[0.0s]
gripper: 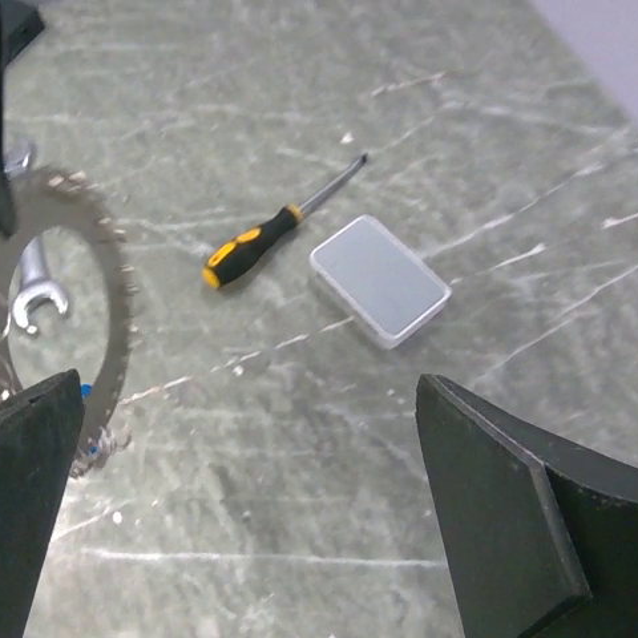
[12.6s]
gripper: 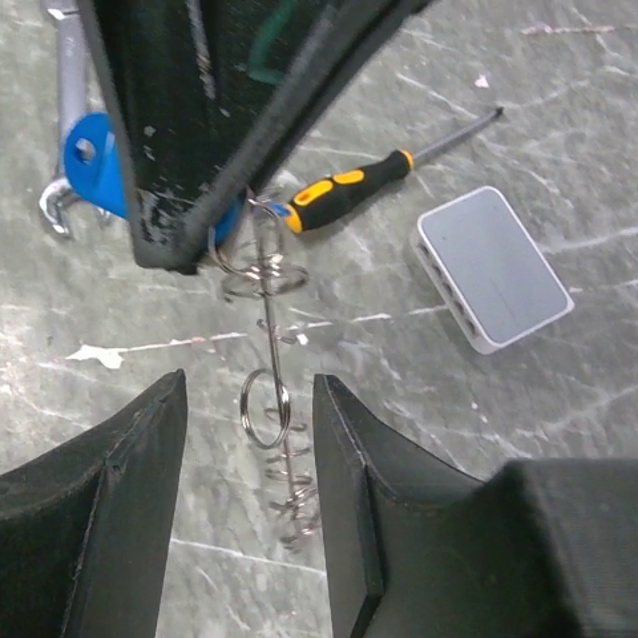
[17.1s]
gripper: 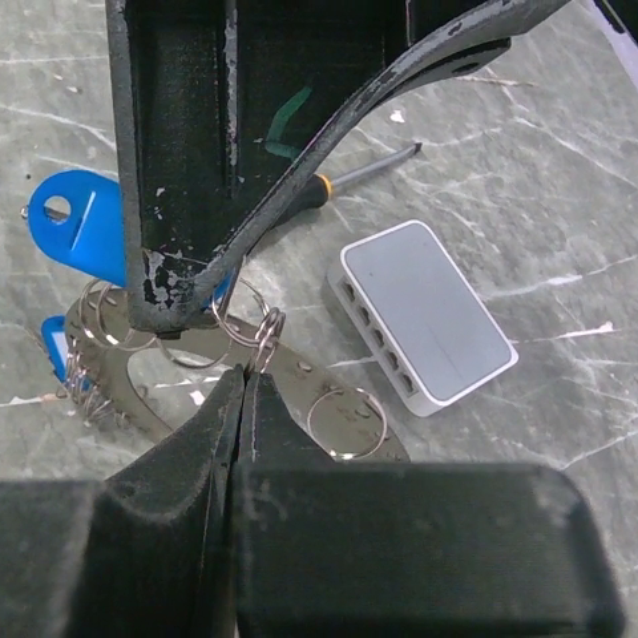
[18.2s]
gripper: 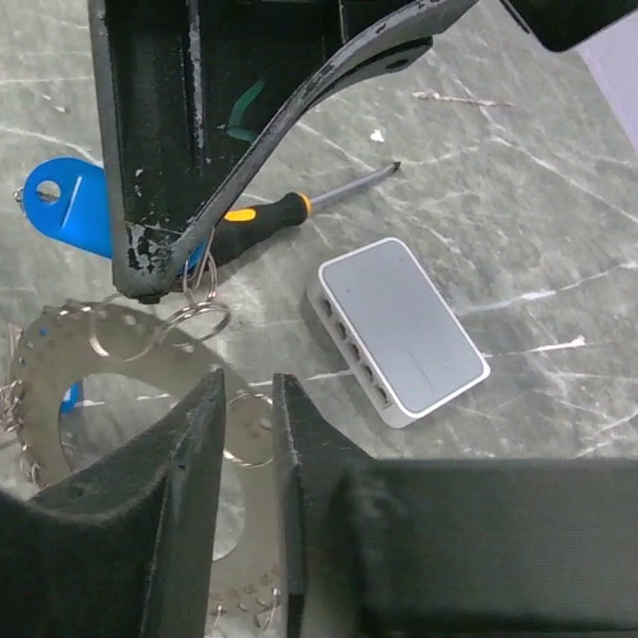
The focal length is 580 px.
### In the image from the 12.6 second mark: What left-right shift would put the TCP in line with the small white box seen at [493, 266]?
Estimate: 15.4 centimetres right.

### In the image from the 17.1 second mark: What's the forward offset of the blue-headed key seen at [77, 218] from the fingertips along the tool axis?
1.9 centimetres in the pointing direction.

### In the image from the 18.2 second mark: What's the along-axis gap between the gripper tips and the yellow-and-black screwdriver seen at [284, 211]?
Looks like 19.3 centimetres.

